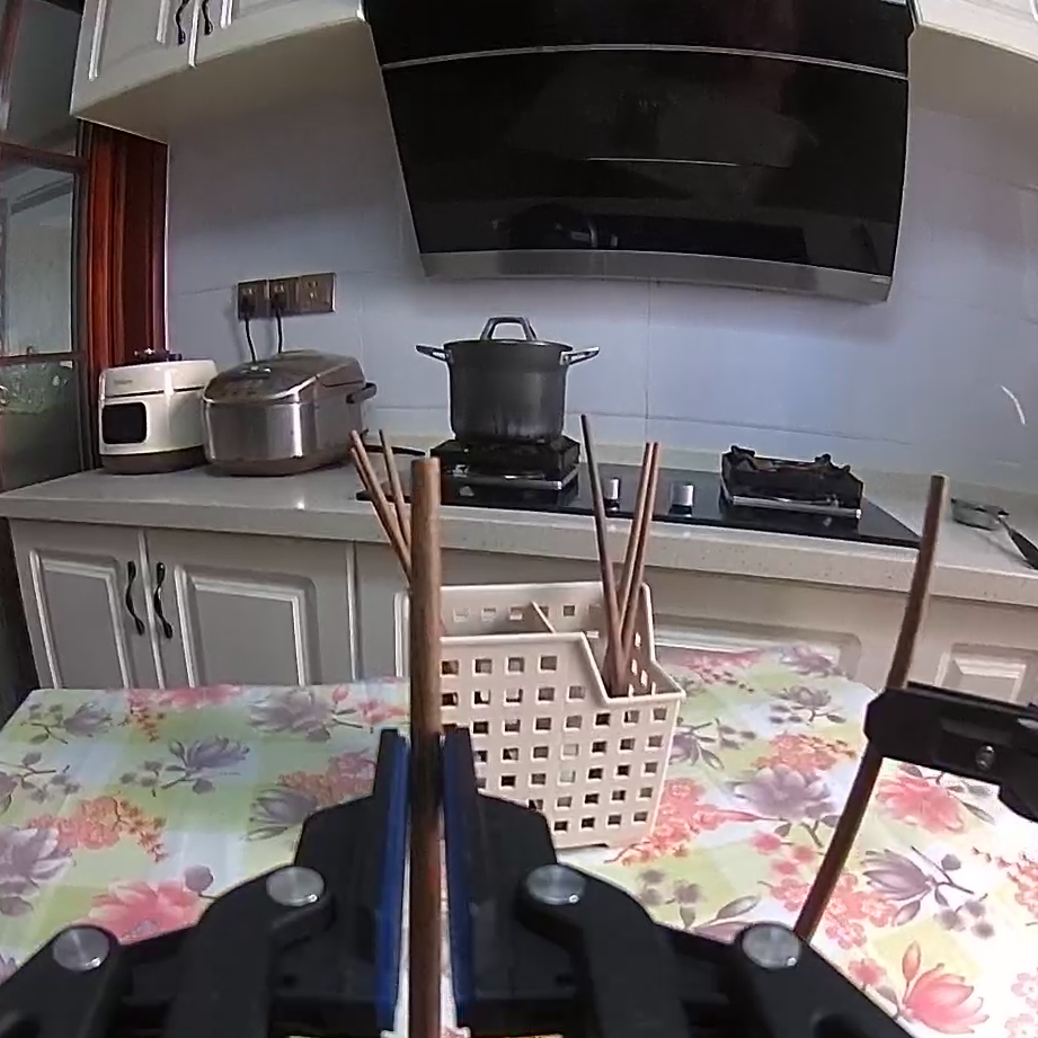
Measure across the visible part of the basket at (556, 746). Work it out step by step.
True span ≈ 16.1 cm
Opposite edges: (559, 584), (565, 847)
Span in the image = sqrt((565 - 559)^2 + (847 - 584)^2) = 263 px
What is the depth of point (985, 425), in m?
1.052
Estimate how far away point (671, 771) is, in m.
0.482
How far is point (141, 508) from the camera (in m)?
1.047
